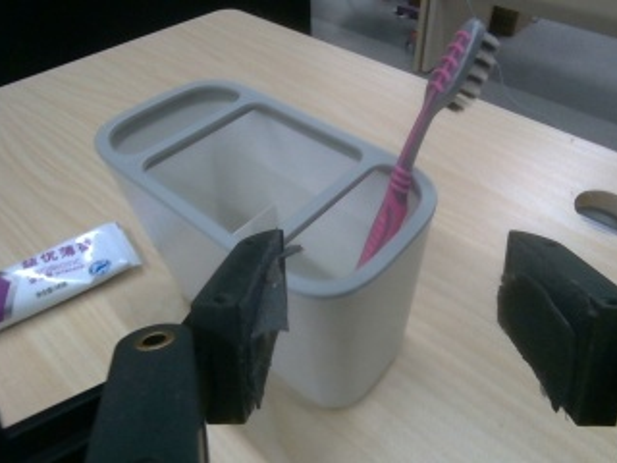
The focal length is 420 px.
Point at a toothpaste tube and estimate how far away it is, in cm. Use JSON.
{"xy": [37, 284], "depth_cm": 24.7}
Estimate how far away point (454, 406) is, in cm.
22.3
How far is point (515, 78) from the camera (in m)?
1.731
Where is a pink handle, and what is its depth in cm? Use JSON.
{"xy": [388, 218], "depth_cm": 17.1}
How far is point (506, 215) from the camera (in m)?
0.317
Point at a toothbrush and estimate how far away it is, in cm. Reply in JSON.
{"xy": [459, 74], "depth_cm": 14.5}
